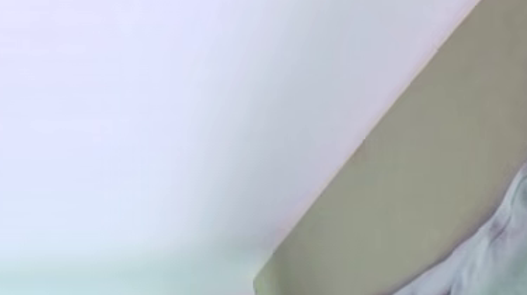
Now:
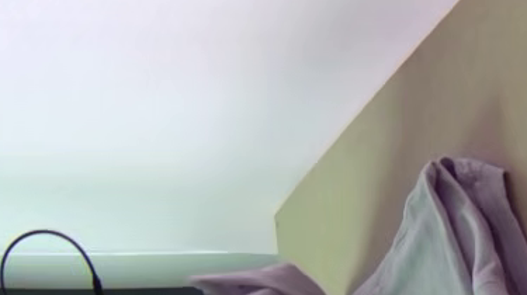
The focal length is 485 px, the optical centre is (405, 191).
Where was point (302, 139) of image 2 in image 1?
[269, 218]
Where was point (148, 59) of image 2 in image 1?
[112, 171]
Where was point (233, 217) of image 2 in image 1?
[214, 283]
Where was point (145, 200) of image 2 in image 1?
[128, 278]
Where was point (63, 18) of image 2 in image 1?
[28, 145]
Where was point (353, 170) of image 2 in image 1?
[318, 249]
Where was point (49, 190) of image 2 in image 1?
[36, 277]
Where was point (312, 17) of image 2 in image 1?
[260, 124]
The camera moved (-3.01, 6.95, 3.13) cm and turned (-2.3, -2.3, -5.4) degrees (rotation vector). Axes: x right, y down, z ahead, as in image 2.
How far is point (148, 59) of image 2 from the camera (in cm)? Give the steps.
Same point in image 1: (112, 171)
Lens distortion: too large to triangulate
Estimated depth ≈ 45.2 cm
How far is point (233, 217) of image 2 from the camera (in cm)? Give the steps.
Same point in image 1: (214, 283)
Lens distortion: too large to triangulate
Estimated depth ≈ 99.0 cm
